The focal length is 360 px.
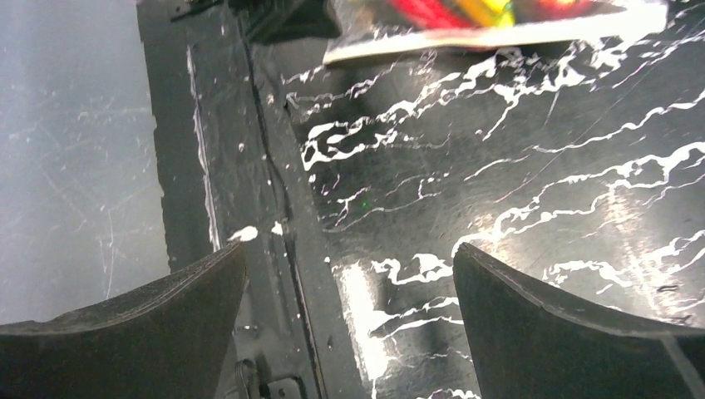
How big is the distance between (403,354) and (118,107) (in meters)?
0.41

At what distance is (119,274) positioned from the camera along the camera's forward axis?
355 mm

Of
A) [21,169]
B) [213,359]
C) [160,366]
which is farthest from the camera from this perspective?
[21,169]

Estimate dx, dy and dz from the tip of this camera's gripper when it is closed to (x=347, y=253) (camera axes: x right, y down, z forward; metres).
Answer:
(-0.003, 0.024, 0.159)

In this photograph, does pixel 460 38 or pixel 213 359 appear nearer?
pixel 213 359

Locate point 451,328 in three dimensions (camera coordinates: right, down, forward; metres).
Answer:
(0.075, 0.096, 0.275)

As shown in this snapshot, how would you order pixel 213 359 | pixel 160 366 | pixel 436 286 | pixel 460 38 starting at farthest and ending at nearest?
pixel 460 38 > pixel 436 286 > pixel 213 359 > pixel 160 366

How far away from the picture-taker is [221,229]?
1.124 feet

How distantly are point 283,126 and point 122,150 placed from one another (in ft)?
0.62

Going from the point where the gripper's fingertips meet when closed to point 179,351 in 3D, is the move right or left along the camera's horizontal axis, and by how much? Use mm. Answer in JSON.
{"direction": "left", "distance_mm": 43}

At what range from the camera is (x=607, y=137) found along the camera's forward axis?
283 mm

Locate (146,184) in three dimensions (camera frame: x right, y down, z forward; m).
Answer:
(-0.216, -0.020, 0.374)

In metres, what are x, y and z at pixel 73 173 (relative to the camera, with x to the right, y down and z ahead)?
(-0.316, -0.034, 0.403)

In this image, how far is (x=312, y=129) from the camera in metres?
0.35

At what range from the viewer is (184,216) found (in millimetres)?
353

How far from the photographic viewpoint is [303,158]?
341 mm

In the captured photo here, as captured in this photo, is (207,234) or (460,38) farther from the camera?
(207,234)

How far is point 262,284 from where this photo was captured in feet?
1.05

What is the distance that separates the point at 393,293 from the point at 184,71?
0.33m

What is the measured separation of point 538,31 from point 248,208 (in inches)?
11.15

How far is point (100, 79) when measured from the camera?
0.43 meters

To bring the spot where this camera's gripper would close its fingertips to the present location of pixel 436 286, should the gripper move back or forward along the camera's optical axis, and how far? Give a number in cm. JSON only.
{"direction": "forward", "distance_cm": 13.5}

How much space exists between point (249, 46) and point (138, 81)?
14.0 cm

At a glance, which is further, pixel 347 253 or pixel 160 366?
pixel 347 253

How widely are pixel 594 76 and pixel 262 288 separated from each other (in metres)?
0.34

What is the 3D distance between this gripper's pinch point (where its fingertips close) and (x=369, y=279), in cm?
15.6

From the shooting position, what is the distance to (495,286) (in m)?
0.11
